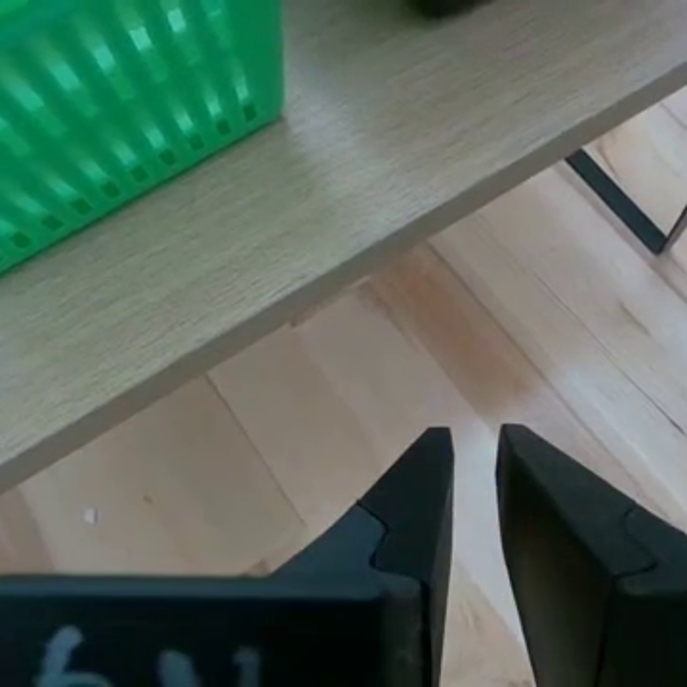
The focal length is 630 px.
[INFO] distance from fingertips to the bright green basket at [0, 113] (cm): 9.6
